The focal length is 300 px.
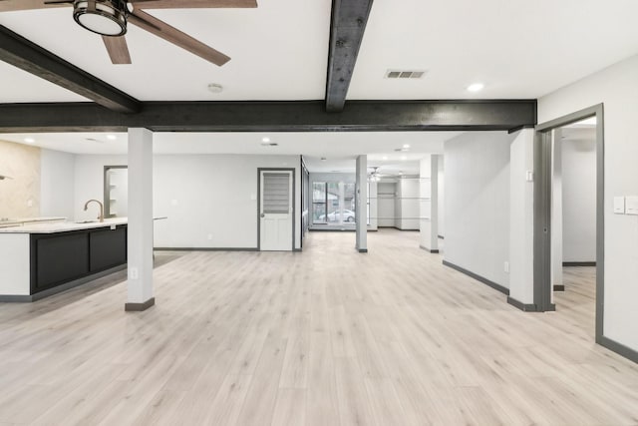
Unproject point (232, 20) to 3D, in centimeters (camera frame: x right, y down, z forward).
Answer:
(-55, -123, 194)

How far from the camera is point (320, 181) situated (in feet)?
41.9

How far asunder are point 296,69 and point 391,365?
250 cm

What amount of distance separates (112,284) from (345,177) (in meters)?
9.63

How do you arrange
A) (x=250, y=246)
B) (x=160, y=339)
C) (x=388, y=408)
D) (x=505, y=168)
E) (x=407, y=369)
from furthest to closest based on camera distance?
(x=250, y=246) → (x=505, y=168) → (x=160, y=339) → (x=407, y=369) → (x=388, y=408)

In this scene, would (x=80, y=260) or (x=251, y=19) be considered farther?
(x=80, y=260)

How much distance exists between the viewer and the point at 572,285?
179 inches

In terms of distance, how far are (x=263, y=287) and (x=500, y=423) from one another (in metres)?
3.25

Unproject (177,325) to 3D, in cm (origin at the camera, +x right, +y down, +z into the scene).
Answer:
(-140, 112, 301)

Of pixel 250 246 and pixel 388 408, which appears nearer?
pixel 388 408

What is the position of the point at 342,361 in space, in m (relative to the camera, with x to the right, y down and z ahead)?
(0.18, 1.14, 2.33)

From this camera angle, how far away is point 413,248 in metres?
8.07

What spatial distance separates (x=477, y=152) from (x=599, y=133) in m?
2.16

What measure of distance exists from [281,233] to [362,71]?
17.4 ft

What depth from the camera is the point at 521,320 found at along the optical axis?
3.15m

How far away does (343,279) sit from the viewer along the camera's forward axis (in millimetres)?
4863

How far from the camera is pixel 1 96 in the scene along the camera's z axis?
127 inches

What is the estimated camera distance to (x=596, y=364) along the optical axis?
2273 mm

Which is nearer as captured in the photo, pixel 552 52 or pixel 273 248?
pixel 552 52

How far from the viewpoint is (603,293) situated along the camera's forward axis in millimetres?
2574

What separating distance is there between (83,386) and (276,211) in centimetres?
563

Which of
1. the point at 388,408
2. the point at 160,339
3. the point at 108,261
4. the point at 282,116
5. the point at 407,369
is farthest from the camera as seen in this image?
the point at 108,261

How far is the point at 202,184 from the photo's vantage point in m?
7.43
